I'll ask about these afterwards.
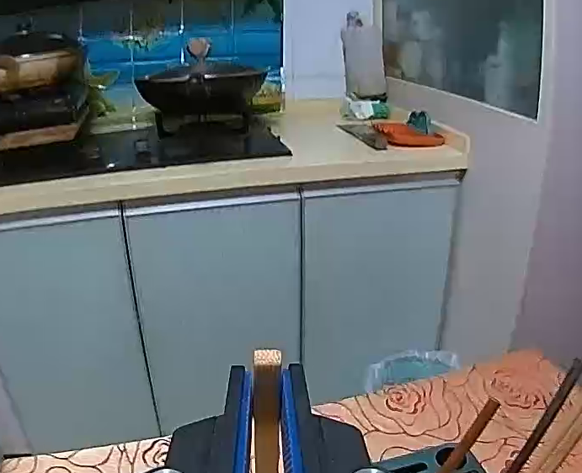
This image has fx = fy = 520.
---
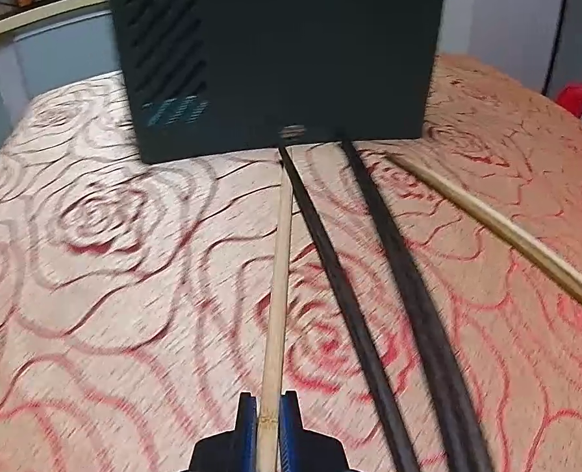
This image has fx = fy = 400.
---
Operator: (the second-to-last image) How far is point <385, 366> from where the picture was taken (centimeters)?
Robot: 125.7 centimeters
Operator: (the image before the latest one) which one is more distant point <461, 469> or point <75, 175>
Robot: point <75, 175>
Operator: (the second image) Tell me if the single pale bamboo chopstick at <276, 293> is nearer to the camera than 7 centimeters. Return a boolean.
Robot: false
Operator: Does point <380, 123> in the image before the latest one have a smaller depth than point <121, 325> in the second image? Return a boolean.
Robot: false
